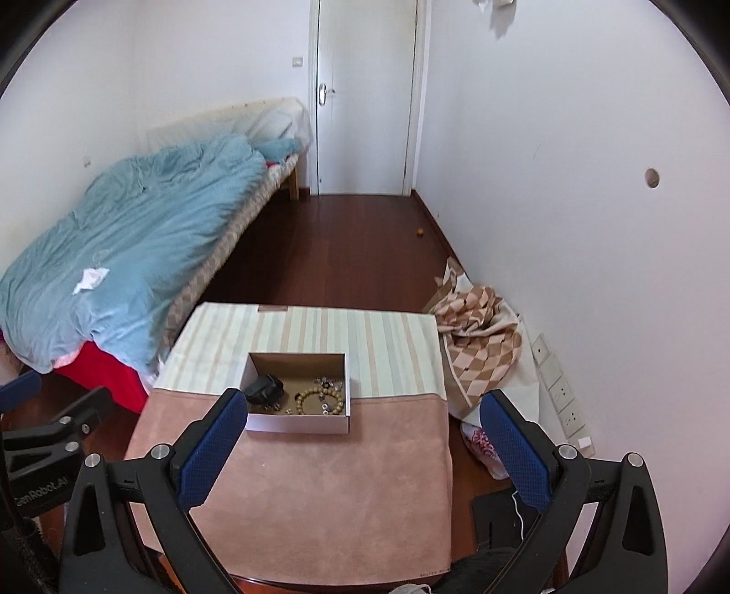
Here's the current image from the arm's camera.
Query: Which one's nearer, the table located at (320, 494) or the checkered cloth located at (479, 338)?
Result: table
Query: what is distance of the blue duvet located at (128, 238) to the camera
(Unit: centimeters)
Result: 69.1
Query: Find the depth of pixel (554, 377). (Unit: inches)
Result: 28.2
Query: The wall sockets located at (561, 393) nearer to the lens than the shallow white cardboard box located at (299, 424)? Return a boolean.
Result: false
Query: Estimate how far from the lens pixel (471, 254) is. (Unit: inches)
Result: 53.5
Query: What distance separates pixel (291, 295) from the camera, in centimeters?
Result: 138.8
